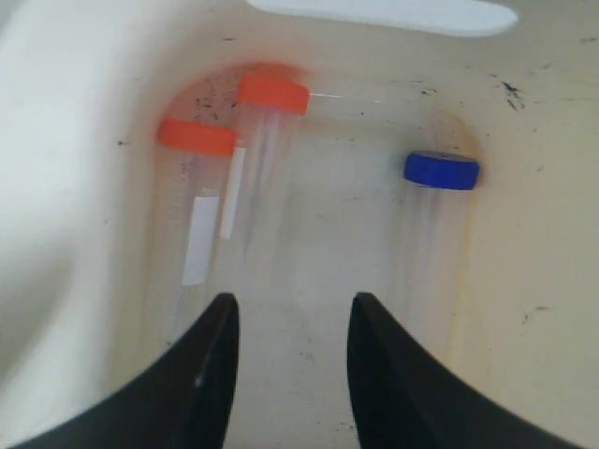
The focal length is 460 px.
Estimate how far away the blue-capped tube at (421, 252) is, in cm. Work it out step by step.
True size: about 3.2 cm
Opposite edges: (399, 249), (460, 259)
Size in pixels = sqrt((460 - 399)^2 + (259 - 249)^2) = 62 px
Depth = focal length * true size / size in pixels = 460 * 3.2 / 62 = 23.7 cm
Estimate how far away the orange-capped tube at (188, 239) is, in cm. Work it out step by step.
True size: about 3.1 cm
Opposite edges: (152, 232), (214, 244)
Size in pixels = sqrt((214 - 152)^2 + (244 - 232)^2) = 63 px
Depth = focal length * true size / size in pixels = 460 * 3.1 / 63 = 22.6 cm
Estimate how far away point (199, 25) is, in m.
0.152
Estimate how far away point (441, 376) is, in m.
0.080
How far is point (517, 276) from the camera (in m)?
0.194
